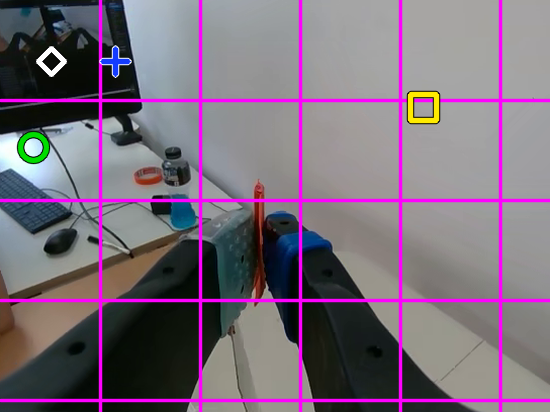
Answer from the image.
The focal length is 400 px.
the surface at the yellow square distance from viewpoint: 25.1 inches.
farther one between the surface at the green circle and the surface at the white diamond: The surface at the green circle.
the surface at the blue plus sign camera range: 51.4 inches.
